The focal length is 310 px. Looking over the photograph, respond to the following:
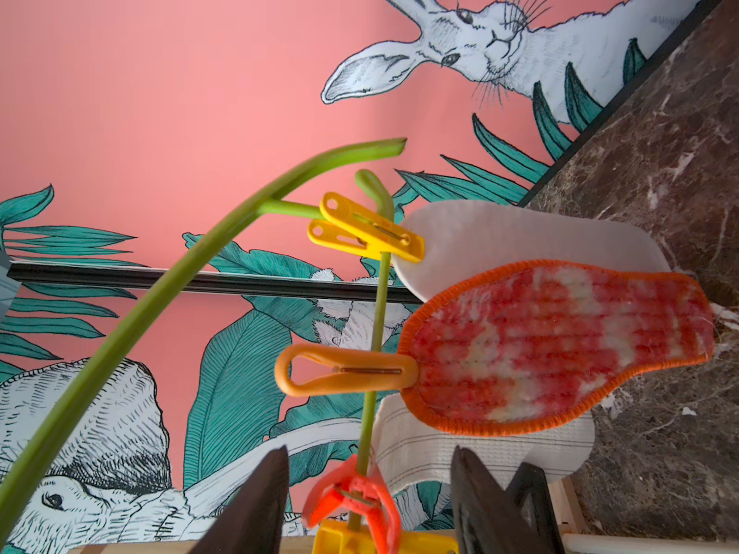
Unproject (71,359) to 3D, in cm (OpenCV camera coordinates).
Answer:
(-60.7, 15.8, 61.8)

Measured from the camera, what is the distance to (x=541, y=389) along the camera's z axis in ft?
0.470

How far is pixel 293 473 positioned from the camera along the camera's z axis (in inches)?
23.78

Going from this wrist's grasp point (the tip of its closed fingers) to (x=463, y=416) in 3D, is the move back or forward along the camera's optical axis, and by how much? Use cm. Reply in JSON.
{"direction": "forward", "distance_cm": 3.7}

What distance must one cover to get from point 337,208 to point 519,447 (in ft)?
0.626

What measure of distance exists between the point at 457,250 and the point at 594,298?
78 mm

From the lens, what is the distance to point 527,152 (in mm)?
402

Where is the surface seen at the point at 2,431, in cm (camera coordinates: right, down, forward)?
(-67.6, 26.6, 55.4)

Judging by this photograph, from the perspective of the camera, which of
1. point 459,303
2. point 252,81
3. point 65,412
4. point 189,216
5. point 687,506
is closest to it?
point 65,412

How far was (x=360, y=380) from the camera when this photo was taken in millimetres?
119

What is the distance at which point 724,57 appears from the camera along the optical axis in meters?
0.225

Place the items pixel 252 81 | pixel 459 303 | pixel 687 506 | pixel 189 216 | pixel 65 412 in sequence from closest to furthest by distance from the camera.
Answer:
pixel 65 412
pixel 459 303
pixel 687 506
pixel 252 81
pixel 189 216

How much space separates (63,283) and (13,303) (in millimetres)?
95

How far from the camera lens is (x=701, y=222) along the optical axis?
230mm

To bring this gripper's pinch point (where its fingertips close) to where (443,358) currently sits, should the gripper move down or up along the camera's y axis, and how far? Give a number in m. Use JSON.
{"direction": "up", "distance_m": 0.019}

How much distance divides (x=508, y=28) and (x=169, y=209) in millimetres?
529

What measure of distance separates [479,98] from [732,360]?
0.295m

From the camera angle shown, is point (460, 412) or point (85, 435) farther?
point (85, 435)

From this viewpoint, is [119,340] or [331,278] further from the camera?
[331,278]

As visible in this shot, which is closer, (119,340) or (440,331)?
(119,340)

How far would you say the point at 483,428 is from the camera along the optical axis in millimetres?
133

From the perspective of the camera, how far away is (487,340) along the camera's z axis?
0.471 ft

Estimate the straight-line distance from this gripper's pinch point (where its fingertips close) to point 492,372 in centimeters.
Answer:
7.3

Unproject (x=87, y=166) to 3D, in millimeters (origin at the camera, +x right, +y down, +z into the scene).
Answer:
(-406, -148, 445)

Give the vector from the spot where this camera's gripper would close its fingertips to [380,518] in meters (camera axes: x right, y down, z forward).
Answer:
(0.004, 0.026, 0.013)

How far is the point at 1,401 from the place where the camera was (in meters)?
0.572

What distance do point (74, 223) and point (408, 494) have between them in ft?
2.611
